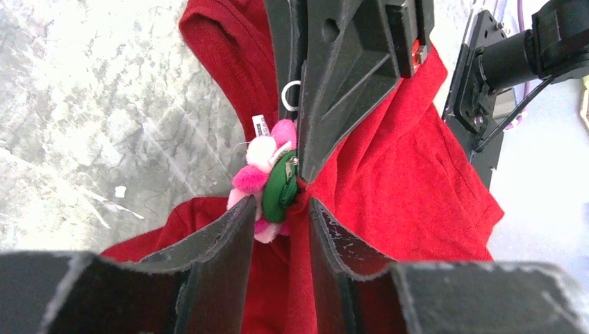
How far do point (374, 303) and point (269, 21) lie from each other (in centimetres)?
13.5

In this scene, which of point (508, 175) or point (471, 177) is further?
point (508, 175)

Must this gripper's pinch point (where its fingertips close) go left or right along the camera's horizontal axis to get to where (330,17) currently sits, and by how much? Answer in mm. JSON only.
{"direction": "right", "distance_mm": 21}

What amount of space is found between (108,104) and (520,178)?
53.6 cm

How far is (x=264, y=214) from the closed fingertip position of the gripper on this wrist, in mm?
10

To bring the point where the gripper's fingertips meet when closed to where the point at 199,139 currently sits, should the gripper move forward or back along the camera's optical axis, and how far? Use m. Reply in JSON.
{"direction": "forward", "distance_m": 0.066}

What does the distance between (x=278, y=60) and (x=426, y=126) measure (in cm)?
24.4

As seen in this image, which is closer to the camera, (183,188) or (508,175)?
(183,188)

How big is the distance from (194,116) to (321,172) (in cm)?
10.1

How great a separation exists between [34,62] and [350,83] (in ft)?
0.60

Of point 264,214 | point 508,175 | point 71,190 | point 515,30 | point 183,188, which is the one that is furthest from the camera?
point 515,30

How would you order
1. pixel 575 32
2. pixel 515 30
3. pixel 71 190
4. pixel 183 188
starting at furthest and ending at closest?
pixel 515 30 > pixel 575 32 > pixel 183 188 > pixel 71 190

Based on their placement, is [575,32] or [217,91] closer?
[217,91]

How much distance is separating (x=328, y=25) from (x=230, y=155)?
12.9cm

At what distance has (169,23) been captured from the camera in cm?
21.4

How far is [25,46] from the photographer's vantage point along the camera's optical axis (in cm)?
17.1

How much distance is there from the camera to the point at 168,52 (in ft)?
0.69

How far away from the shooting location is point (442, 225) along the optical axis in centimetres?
32.9

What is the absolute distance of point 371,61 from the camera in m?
0.15

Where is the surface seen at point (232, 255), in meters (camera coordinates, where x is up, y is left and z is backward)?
(-0.027, 0.019, -0.093)

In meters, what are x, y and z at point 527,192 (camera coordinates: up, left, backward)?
(-0.036, -0.363, -0.460)

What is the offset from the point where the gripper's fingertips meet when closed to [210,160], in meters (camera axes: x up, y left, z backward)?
(0.024, 0.054, -0.069)

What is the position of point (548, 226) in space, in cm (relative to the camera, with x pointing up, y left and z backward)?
(-9.4, -41.7, -48.5)

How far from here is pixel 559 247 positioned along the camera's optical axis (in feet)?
1.63

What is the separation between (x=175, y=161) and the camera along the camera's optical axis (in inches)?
8.10

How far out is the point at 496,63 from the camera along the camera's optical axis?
0.38 m

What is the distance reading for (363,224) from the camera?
272mm
